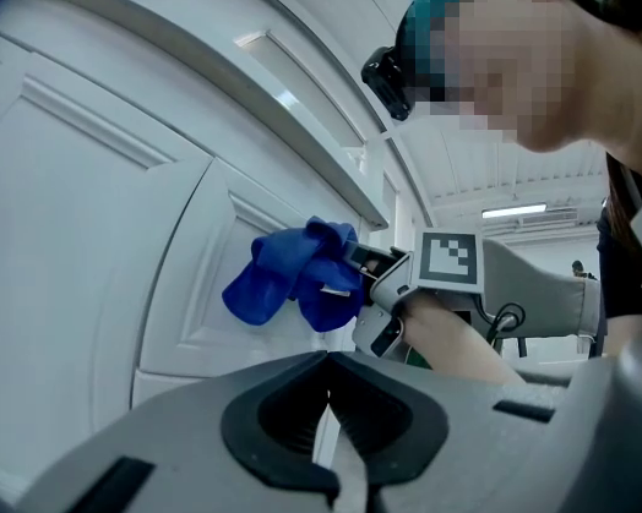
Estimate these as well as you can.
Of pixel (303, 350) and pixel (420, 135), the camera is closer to pixel (303, 350).
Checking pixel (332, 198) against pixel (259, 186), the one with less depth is pixel (259, 186).
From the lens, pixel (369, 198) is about 36.2 cm away.
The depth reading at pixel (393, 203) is 263.3 cm.
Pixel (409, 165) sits 237.1 cm from the camera.
